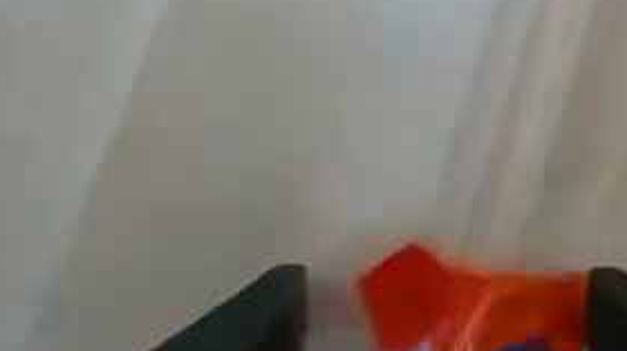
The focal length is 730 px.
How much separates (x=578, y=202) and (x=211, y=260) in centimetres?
5.8

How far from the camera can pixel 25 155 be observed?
0.103 metres

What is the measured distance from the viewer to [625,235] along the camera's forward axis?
114 millimetres

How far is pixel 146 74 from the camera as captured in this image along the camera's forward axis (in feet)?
0.344

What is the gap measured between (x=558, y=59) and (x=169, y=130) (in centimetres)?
6.1

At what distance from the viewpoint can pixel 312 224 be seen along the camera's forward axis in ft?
0.354

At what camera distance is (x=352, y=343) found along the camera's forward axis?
4.28 inches

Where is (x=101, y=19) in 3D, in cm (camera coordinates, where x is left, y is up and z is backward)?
(2.9, 2.2, -10.4)

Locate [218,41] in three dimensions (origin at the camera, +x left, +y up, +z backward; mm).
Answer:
(13, 19, -106)

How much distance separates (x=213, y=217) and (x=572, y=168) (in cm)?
5.6

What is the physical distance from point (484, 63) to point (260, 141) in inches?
1.44

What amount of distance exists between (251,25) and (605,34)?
0.057 m

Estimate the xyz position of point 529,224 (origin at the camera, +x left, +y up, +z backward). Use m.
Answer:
(-0.034, -0.008, -0.112)

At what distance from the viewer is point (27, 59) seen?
4.05 inches

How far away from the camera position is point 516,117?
11.2 cm

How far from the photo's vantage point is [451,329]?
3.62 inches

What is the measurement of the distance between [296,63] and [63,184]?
37 millimetres

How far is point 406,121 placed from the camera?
11.0 cm
